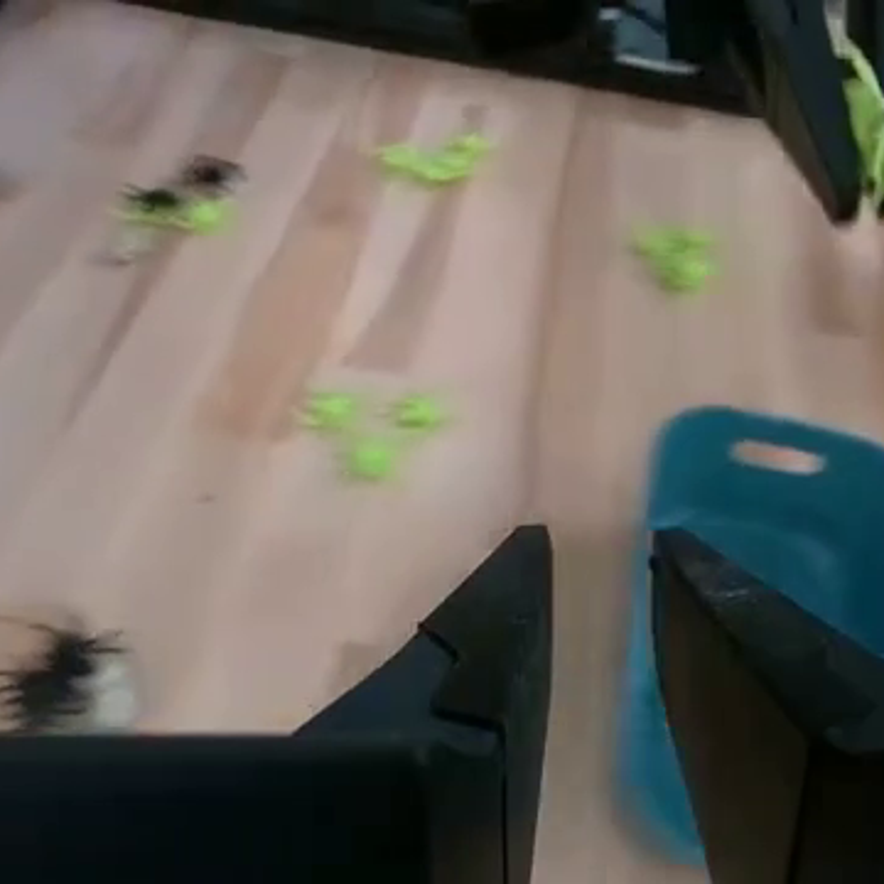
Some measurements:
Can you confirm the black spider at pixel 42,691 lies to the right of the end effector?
No
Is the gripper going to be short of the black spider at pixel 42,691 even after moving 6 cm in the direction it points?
Yes
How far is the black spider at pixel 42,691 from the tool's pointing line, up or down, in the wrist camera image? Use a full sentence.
In the end effector frame, the vertical misalignment between the approach axis and the black spider at pixel 42,691 is 11 cm down.
